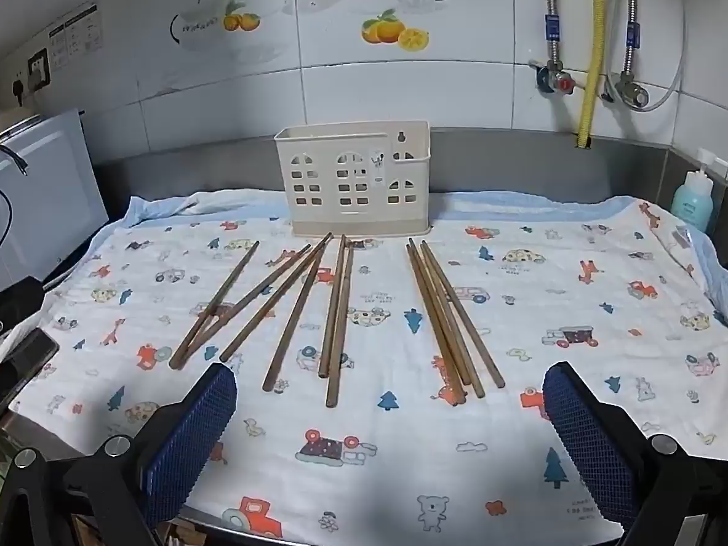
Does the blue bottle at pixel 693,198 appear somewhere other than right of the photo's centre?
no
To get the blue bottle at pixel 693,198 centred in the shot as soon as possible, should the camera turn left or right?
right
